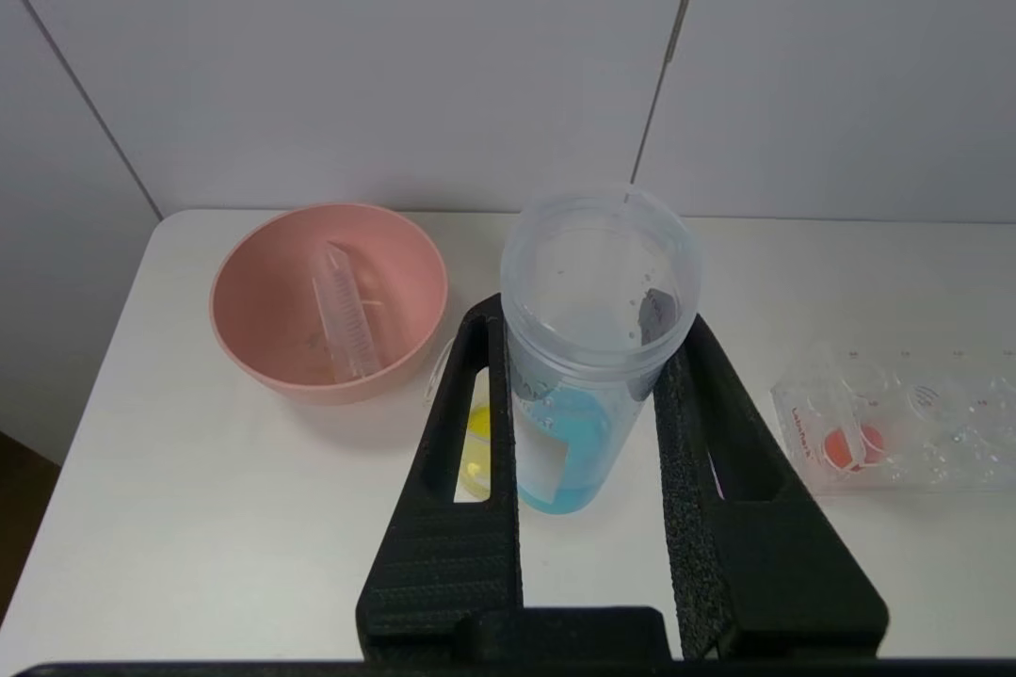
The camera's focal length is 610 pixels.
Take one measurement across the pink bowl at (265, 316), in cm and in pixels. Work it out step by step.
Actual span ≈ 14.8 cm
Edges: (210, 304), (445, 304)
Apparent span = 445 - 210 = 235 px
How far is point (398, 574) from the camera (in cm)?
7.1
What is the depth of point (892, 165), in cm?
51.1
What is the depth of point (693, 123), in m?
0.464
